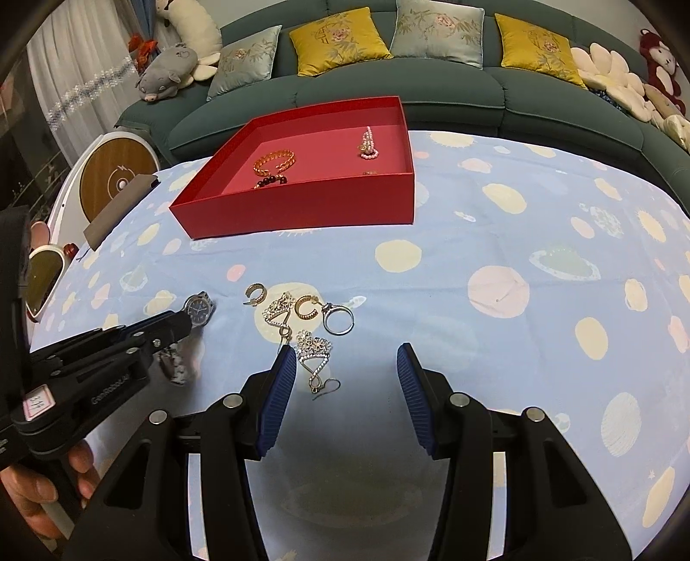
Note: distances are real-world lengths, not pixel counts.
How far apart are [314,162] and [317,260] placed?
0.168m

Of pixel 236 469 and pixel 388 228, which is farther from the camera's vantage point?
pixel 388 228

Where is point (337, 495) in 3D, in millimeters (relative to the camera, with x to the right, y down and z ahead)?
(-4, 113, 106)

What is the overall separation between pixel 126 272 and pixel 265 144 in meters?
0.293

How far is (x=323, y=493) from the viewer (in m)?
0.108

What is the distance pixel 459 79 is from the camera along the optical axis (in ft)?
1.999

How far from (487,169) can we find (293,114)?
0.293 m

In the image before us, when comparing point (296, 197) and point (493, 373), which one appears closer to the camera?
point (493, 373)

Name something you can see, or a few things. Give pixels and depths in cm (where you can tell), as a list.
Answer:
- crystal drop earring (314, 352): 16.2 cm
- silver ring (339, 320)

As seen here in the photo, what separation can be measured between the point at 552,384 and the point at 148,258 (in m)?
0.412

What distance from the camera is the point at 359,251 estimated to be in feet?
0.672

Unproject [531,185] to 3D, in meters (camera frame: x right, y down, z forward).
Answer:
(0.202, -0.102, 0.222)

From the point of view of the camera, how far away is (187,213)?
227mm

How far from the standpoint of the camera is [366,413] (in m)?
0.133

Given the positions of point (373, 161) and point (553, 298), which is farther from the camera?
point (373, 161)

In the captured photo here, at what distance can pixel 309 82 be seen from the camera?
0.783 m

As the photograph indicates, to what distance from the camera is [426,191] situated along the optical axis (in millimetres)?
238

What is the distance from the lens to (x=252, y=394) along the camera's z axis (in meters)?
0.083
